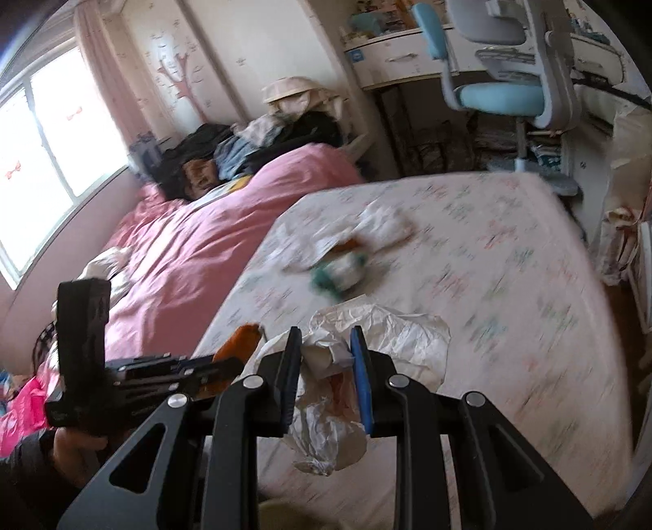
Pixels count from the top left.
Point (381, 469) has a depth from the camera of six inches.
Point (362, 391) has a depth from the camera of three inches.
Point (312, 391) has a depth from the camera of five inches.
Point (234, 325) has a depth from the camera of thirteen inches.
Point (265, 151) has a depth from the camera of thirty-one inches.
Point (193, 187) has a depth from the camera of forty-two inches.
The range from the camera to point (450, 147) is forty-one inches.
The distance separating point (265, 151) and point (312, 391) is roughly thirty-three inches.
